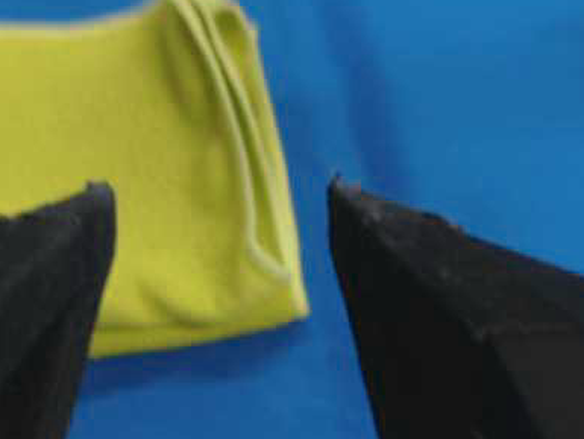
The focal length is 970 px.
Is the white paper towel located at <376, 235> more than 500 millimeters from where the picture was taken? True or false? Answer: Can't see any white paper towel.
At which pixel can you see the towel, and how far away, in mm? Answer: <140, 176>, 374 millimeters
